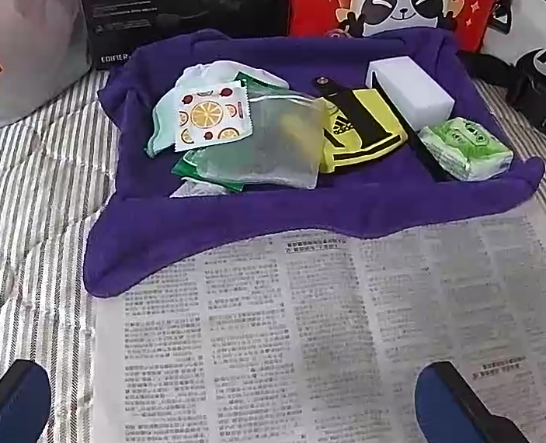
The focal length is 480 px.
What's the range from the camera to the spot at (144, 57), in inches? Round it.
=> 17
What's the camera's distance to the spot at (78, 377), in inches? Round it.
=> 11
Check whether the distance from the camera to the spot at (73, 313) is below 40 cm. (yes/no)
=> yes
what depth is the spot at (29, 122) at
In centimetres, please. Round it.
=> 43
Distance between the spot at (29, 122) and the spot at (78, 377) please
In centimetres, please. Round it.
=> 28
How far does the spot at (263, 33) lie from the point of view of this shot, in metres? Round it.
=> 0.48
